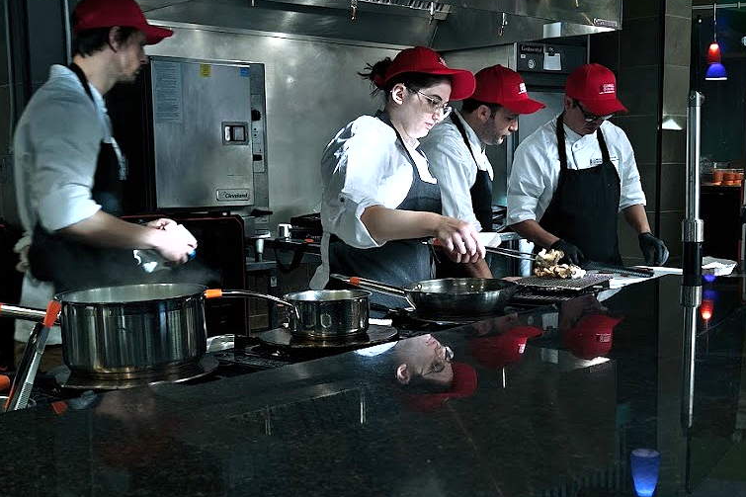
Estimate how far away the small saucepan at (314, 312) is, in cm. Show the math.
Opposite edges: (272, 303), (369, 303)
Physical size ≈ 17.9 cm
Size in the image = 369 - 272 = 97 px
Focal length ≈ 780 px
Distance from the camera = focal length · physical size / size in the image = 780 · 17.9 / 97 = 143.9 cm
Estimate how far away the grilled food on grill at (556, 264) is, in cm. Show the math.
Opposite edges: (533, 268), (586, 271)
Physical size ≈ 15.9 cm
Size in the image = √((586 - 533)² + (271 - 268)²) = 53 px
Distance from the camera = focal length · physical size / size in the image = 780 · 15.9 / 53 = 234.0 cm
